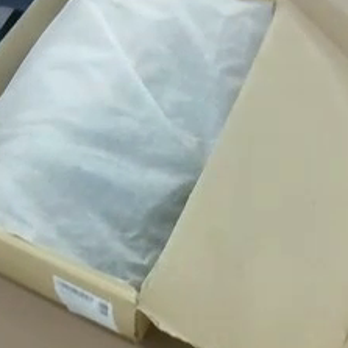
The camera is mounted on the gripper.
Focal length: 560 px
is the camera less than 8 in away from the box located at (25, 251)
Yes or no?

No

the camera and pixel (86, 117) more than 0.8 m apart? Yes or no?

No

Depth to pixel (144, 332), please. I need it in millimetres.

453 mm

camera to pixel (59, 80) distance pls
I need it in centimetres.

47.8 cm

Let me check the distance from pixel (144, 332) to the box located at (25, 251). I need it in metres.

0.133 m

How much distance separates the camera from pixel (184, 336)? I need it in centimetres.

36.3 cm

